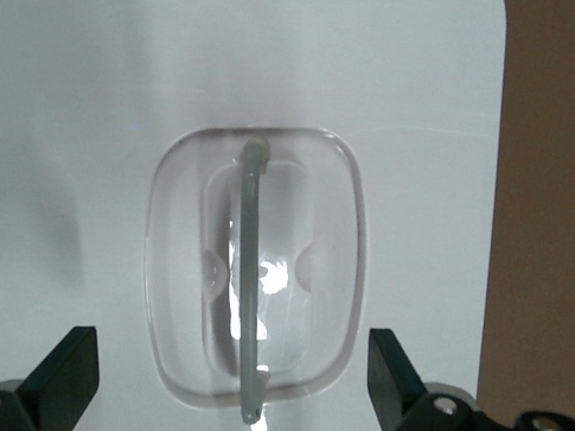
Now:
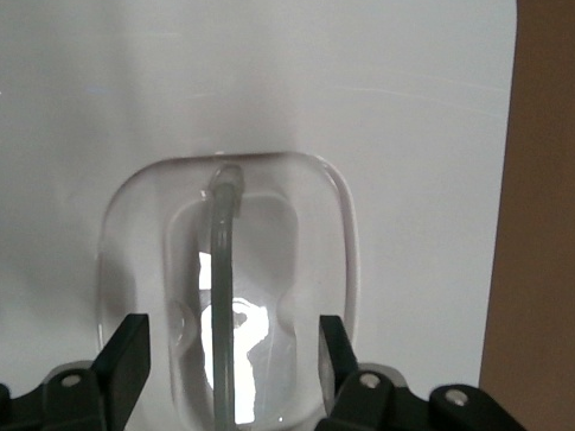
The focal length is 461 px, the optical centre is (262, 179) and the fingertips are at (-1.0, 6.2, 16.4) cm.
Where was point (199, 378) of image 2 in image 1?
[227, 322]
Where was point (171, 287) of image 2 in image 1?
[206, 239]
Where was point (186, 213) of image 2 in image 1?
[221, 175]
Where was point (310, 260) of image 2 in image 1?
[325, 225]
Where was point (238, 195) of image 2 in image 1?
[264, 164]
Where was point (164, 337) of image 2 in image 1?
[198, 284]
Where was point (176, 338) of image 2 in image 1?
[209, 285]
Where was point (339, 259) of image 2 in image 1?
[351, 227]
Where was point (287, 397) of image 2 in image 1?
[303, 348]
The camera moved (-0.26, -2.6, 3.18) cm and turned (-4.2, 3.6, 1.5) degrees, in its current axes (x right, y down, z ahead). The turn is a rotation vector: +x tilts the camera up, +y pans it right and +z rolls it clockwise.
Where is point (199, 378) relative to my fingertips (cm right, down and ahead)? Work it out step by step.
Same point in image 1: (227, 322)
Lens distortion: small
Without the rotation = (227, 322) rotated by (4.2, -3.6, -1.5) degrees = (202, 288)
Disparity in y = 288 - 378 = -90 px
Pixels from centre = 288 - 179 = 109 px
Depth = (focal length * move down - pixels from centre * move ahead) / disparity = (461 * (-2.6) - 109 * 3.18) / (-90) = (-1198.6 - 346.62) / (-90) = -1545.22 / (-90) = 17.2 cm
Right of the camera = (x - centre x) * depth / focal length = (199 - 262) * 17.2 / 461 = -2.4 cm
Down from the camera = (y - centre y) * depth / focal length = (378 - 179) * 17.2 / 461 = 7.4 cm
From the fingertips = (right, down, depth) - fingertips = (-2.4, 7.4, 17.2) - (-1.0, 6.2, 16.4) = (-1.4, 1.2, 0.8) cm
Would closing now pinch that exact spot? maybe
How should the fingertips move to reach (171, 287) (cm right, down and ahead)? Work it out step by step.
Same point in image 1: (206, 239)
Lens distortion: small
Without the rotation = (206, 239) rotated by (4.2, -3.6, -1.5) degrees = (178, 207)
Disparity in y = 207 - 287 = -80 px
Pixels from centre = 207 - 179 = 28 px
Depth = (focal length * move down - pixels from centre * move ahead) / disparity = (461 * (-2.6) - 28 * 3.18) / (-80) = (-1198.6 - 89.04) / (-80) = -1287.64 / (-80) = 16.1 cm
Right of the camera = (x - centre x) * depth / focal length = (171 - 262) * 16.1 / 461 = -3.2 cm
Down from the camera = (y - centre y) * depth / focal length = (287 - 179) * 16.1 / 461 = 3.8 cm
From the fingertips = (right, down, depth) - fingertips = (-3.2, 3.8, 16.1) - (-1.0, 6.2, 16.4) = (-2.2, -2.4, -0.3) cm
Would closing now pinch that exact spot? no
